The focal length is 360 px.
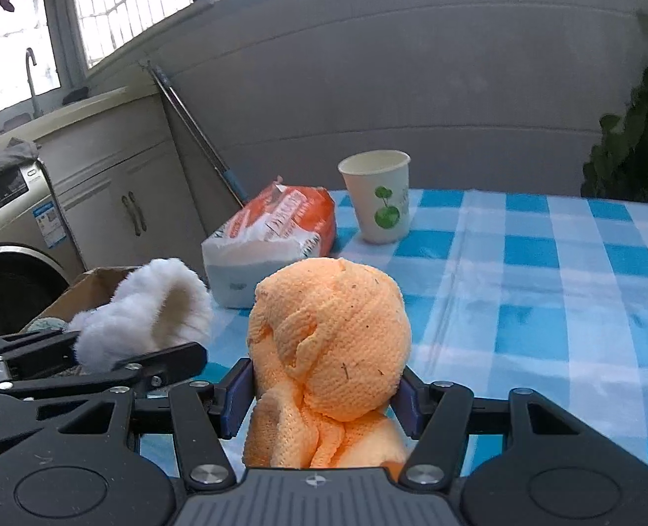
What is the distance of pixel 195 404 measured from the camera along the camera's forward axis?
0.081m

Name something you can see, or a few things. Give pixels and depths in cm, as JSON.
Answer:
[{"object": "tablecloth", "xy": [563, 282], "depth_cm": 25.8}]

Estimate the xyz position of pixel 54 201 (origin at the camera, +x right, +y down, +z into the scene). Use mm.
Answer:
(-631, -151, 685)

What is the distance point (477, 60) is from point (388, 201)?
21.99 inches

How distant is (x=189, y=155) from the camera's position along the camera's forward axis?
1.122 meters

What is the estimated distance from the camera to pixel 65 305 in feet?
1.326

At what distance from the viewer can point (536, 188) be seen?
732 millimetres

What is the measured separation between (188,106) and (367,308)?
1131mm

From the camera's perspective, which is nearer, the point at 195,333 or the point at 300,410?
the point at 300,410

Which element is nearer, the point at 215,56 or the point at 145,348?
the point at 145,348

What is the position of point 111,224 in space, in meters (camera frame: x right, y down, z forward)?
(-0.604, -0.115, 0.922)

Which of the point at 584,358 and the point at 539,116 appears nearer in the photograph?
the point at 584,358

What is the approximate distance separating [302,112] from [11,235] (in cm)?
76.5

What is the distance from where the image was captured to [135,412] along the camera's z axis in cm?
7.7

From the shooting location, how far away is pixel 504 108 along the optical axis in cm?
67.6

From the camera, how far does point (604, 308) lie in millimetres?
221

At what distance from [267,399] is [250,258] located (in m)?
0.172

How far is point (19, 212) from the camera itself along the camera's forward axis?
599 millimetres
